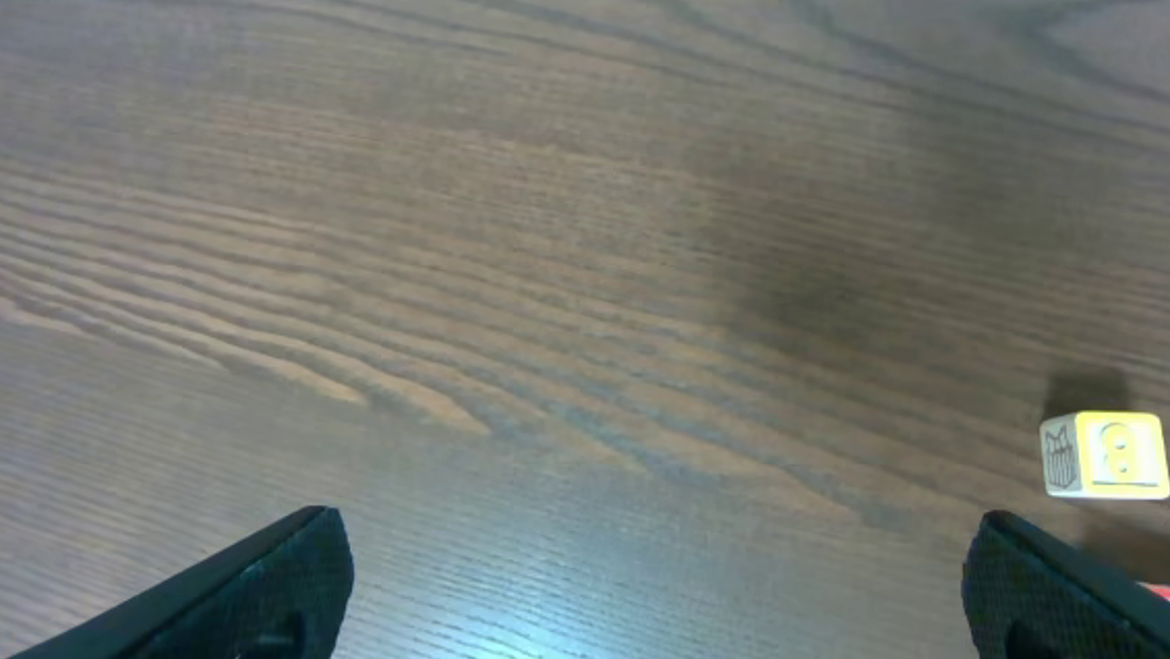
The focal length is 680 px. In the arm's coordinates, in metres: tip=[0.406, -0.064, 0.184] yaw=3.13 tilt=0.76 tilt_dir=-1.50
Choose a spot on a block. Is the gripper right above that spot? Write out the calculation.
Block: at (1104, 448)
Going straight down, the gripper lands at: (684, 524)
Error right in the picture ≈ 0.154 m
Error up in the picture ≈ 0.027 m
Picture right, in the arm's axes = (cos(yaw), sin(yaw)) = (cos(3.13), sin(3.13)) = (-1.000, 0.012)
Picture up, in the arm's axes = (-sin(yaw), cos(yaw)) = (-0.012, -1.000)
Move = error right × picture right + error up × picture up = 0.154 × (-1.000, 0.012) + 0.027 × (-0.012, -1.000) = (-0.154, -0.025) m
Target = tip + move = (0.406, -0.064) + (-0.154, -0.025) = (0.252, -0.089) m
Length of the move = √((-0.154)² + (-0.025)²) = 0.156 m
Lined up (within 0.02 m)? 0.156 ≥ 0.02, so no
